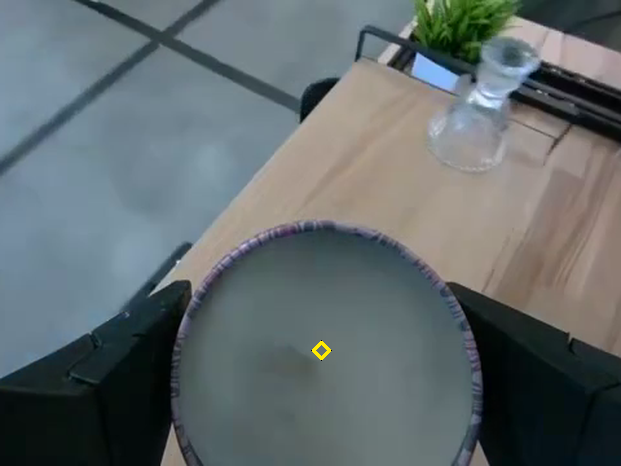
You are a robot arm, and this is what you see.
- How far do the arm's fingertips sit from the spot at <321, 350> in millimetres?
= 26
